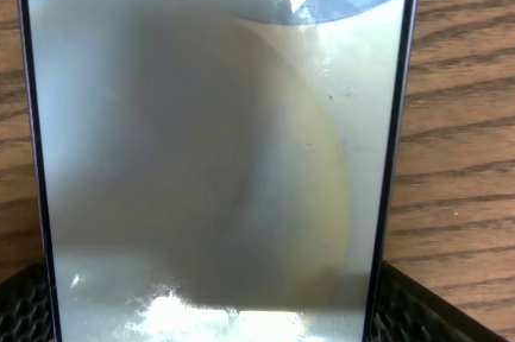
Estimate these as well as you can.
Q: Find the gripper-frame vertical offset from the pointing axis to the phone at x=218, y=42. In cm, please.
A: up by 5.7
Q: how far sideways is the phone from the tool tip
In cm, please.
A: right by 0.4
